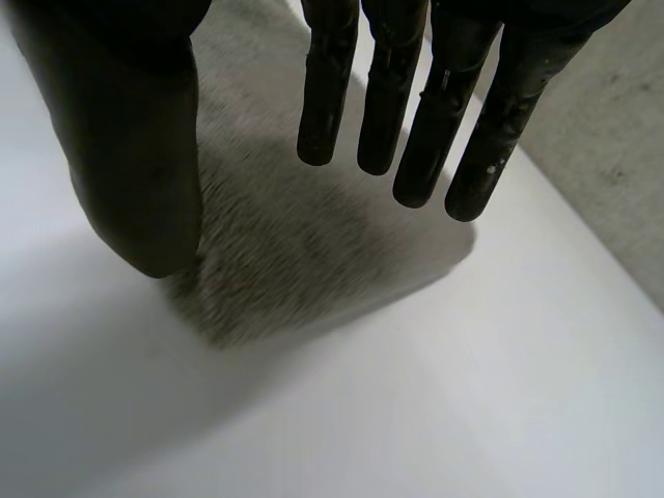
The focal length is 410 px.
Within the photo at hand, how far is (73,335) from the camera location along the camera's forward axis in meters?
0.136

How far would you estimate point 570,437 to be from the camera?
25.6 cm

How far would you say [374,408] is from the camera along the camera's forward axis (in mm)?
179

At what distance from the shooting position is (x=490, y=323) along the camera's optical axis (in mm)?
276

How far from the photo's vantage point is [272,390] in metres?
0.157

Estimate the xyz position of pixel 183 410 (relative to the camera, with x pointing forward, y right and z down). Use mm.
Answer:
(137, -49, 55)

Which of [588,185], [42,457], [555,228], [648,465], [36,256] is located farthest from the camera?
[588,185]

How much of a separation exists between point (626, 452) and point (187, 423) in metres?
0.311

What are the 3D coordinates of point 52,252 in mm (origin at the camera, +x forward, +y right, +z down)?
(150, -102, 3)

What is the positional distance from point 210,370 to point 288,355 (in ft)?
0.112

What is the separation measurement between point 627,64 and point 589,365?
46.5 centimetres

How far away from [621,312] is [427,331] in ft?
1.238

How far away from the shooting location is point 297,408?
0.521 ft

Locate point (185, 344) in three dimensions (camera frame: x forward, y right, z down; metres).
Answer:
(0.150, -0.053, 0.037)

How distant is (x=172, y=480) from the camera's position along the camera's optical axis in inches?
4.87

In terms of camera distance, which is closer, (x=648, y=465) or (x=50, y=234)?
(x=50, y=234)

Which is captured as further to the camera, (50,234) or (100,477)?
(50,234)

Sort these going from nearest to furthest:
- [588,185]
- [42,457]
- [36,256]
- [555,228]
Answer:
[42,457]
[36,256]
[555,228]
[588,185]

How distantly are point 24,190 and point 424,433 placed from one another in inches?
7.93

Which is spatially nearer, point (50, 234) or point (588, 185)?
point (50, 234)

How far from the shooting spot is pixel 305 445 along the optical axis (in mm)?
152

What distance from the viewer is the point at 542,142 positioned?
64.9cm

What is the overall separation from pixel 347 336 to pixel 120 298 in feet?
0.322
